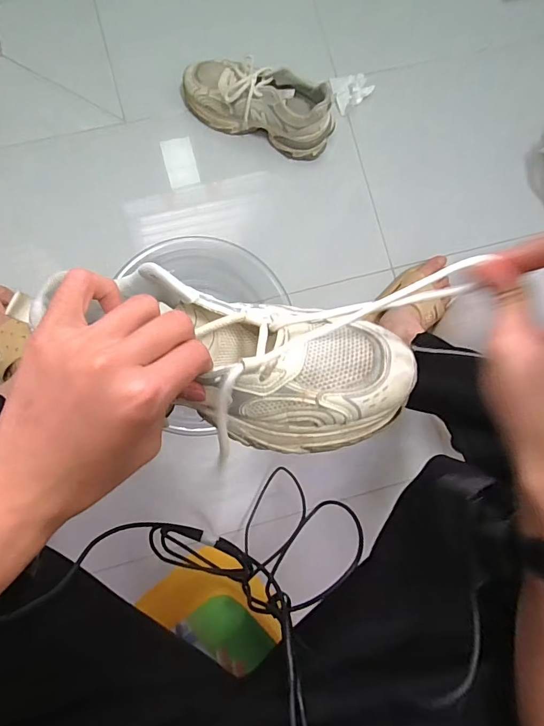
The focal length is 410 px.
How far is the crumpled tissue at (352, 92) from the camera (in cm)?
80.4
